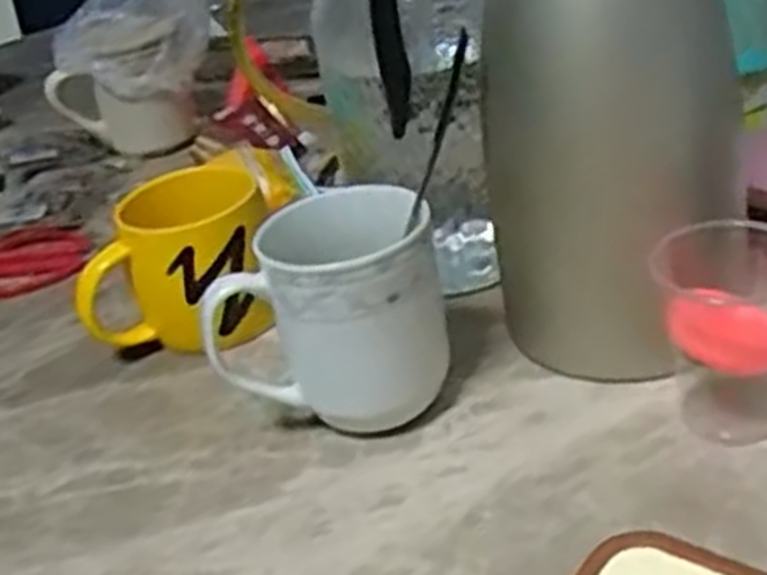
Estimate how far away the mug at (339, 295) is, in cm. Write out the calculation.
Edges: (198, 314), (446, 312)
Actual size ≈ 12.1 cm
Size in the image = √((446 - 198)² + (314 - 312)²) = 248 px
Focal length ≈ 1040 px
Depth = focal length · actual size / size in the image = 1040 · 12.1 / 248 = 50.7 cm
